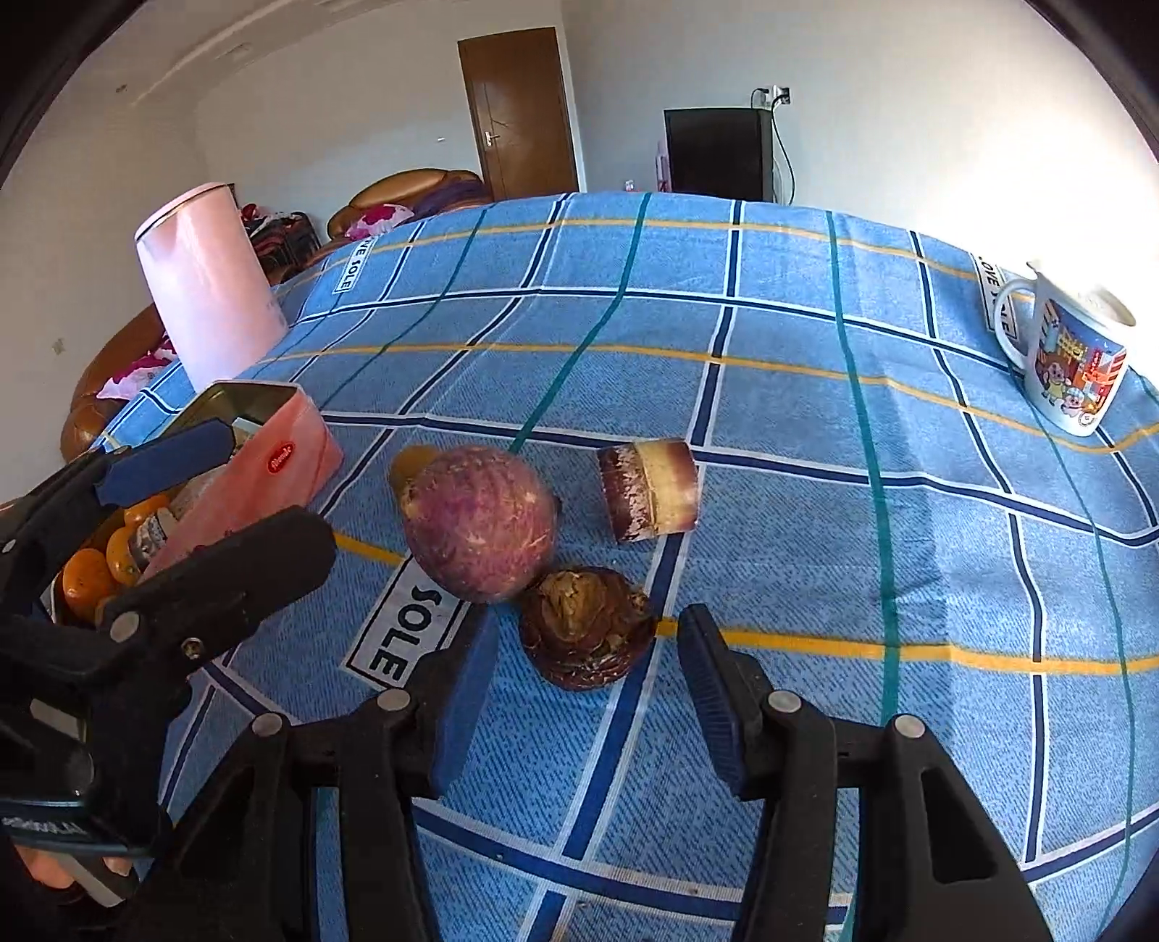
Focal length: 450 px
**Which border of the frame, left or right, lies nearest the pink tin tray at pixel column 289, row 450?**
Left

**Dragging the pink tin tray at pixel column 289, row 450 to the left in the image: toward the centre or away from the centre?**
Away from the centre

